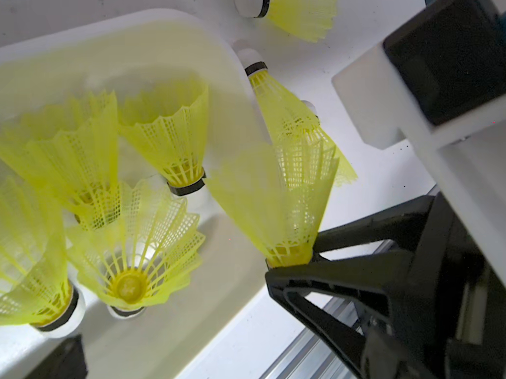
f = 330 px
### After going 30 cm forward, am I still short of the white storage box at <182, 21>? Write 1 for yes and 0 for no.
0

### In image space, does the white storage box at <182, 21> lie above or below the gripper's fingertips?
Above.

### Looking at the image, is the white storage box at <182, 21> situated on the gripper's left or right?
Left.

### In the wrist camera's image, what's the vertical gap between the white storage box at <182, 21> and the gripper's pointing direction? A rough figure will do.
Up 7 cm.

